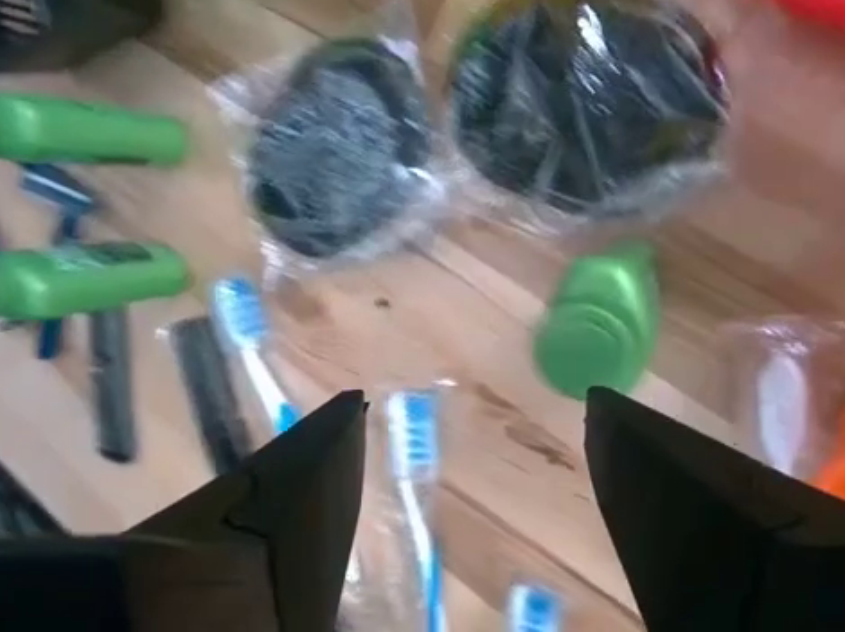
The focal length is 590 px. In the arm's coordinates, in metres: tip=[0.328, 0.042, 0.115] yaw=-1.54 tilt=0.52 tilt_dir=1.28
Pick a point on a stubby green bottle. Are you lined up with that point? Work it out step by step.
Stubby green bottle: at (597, 327)
Spot straight below the gripper: (530, 372)
Gap right in the image ~ 0.014 m
Gap up in the image ~ 0.012 m
Image right, in the arm's axes = (cos(yaw), sin(yaw)) = (cos(-1.54), sin(-1.54)) = (0.031, -1.000)
Image up, in the arm's axes = (-sin(yaw), cos(yaw)) = (1.000, 0.031)
Move = gap right * image right + gap up * image up = 0.014 * (0.031, -1.000) + 0.012 * (1.000, 0.031) = (0.012, -0.014) m
New position = tip + move = (0.328, 0.042) + (0.012, -0.014) = (0.340, 0.028) m
Distance to move = sqrt(0.012**2 + (-0.014)**2) = 0.018 m
Lined up (within 0.02 m)? 0.018 < 0.02, so yes
